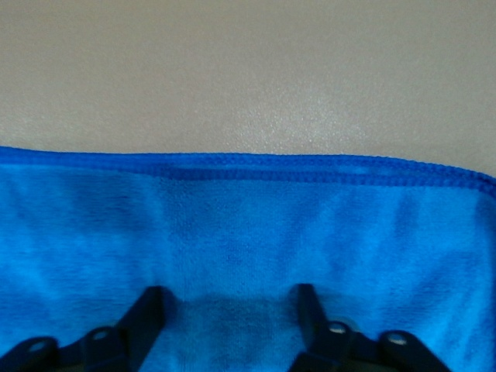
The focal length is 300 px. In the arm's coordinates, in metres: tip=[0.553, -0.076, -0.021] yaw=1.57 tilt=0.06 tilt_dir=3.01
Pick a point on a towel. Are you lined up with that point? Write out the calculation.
Towel: at (248, 232)
Where the gripper would land: (230, 296)
Offset right in the image ≈ 0.010 m
Offset up in the image ≈ 0.039 m
Image right, in the arm's axes = (cos(yaw), sin(yaw)) = (cos(1.57), sin(1.57)) = (0.001, 1.000)
Image up, in the arm's axes = (-sin(yaw), cos(yaw)) = (-1.000, 0.001)
Move = offset right × image right + offset up × image up = 0.010 × (0.001, 1.000) + 0.039 × (-1.000, 0.001) = (-0.039, 0.010) m
New position = tip + move = (0.553, -0.076) + (-0.039, 0.010) = (0.514, -0.066) m
Distance to move = √((-0.039)² + 0.010²) = 0.040 m
Lined up (within 0.02 m)? 0.040 ≥ 0.02, so no
